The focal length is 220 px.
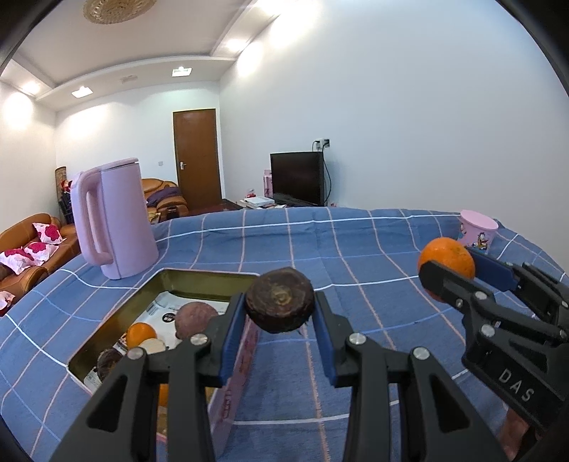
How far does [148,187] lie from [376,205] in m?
3.49

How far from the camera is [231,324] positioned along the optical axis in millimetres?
89

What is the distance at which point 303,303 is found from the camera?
0.338ft

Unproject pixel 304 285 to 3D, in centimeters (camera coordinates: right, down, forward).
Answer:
(1.4, 2.2, 11.2)

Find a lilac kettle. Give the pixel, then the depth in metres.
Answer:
[114, 219], 0.300 metres

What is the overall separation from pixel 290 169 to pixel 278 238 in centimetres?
162.7

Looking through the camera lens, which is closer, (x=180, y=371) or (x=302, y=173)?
(x=180, y=371)

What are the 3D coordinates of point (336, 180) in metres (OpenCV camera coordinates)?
(0.470, -0.506, 1.653)

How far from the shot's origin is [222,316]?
0.310 ft

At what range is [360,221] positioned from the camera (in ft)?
1.40

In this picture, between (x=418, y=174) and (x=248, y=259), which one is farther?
(x=418, y=174)

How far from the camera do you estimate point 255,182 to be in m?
2.99

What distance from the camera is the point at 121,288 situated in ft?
0.98

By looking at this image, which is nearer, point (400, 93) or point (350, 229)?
point (350, 229)

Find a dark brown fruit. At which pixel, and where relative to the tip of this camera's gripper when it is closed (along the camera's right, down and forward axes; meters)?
[280,299], offset (0.001, -0.007, -0.025)

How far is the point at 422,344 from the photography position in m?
0.18

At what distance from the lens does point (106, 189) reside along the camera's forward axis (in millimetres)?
276

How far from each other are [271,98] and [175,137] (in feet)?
7.81

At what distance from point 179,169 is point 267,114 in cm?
232.2

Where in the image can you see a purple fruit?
(196, 319)

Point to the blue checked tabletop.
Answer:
(356, 249)
